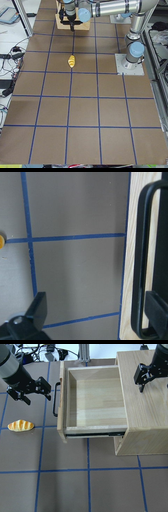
<question>Report fingertip-to-handle at x=140, y=259 range. Roughly is fine. Tell me briefly.</question>
<answer>About 56 millimetres from the handle at x=140, y=259.</answer>
